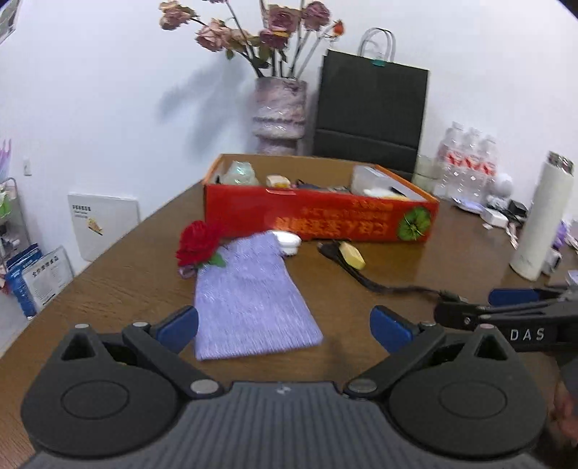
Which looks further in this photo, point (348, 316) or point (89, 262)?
point (89, 262)

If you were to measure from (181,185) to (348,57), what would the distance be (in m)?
0.613

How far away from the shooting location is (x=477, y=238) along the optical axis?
0.437 meters

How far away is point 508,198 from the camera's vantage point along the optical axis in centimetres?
63.3

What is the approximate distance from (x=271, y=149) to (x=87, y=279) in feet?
1.618

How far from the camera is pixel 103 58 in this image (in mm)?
612

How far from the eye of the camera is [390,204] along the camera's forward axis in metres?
0.333

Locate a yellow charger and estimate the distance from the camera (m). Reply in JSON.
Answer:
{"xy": [353, 255], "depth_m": 0.296}

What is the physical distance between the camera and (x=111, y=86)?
2.173 feet

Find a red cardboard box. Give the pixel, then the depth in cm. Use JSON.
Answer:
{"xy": [317, 220], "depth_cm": 33.4}

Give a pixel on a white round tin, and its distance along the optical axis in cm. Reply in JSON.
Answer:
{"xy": [287, 242], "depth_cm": 30.7}

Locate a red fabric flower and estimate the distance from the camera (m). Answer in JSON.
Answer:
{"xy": [198, 240], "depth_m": 0.263}

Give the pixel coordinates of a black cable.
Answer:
[369,284]

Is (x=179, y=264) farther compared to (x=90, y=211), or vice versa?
(x=90, y=211)

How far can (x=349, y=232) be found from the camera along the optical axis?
0.350m

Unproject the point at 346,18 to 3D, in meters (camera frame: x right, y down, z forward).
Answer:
(0.159, -0.585, 0.514)

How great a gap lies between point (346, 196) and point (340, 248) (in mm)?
64

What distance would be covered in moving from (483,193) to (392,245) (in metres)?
0.536

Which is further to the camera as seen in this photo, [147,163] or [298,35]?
[147,163]

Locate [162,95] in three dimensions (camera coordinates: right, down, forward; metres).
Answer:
(-0.375, -0.446, 0.675)

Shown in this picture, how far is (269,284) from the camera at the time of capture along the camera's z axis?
0.250 m

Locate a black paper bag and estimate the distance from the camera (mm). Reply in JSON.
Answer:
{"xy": [370, 112], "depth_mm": 545}

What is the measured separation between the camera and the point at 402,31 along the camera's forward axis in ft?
1.657
